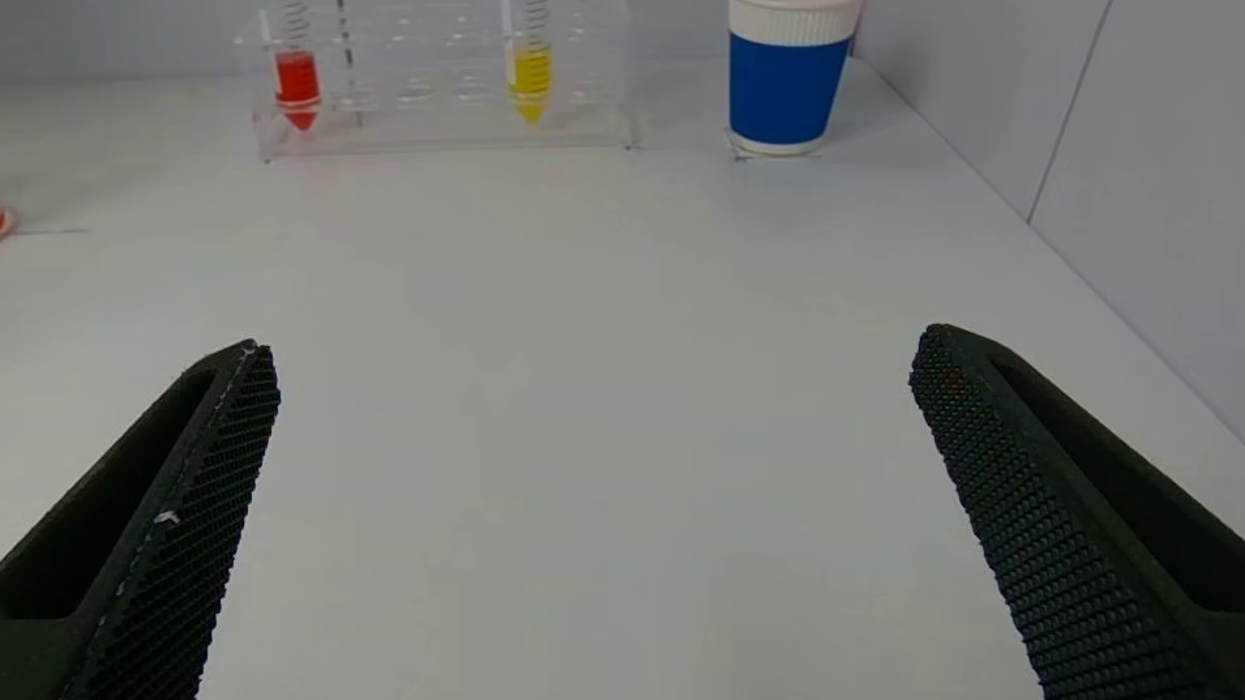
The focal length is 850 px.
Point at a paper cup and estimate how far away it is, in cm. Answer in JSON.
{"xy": [792, 16], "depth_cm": 45.7}
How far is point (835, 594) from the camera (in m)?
0.260
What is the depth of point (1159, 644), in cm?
7.3
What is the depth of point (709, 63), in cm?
65.8
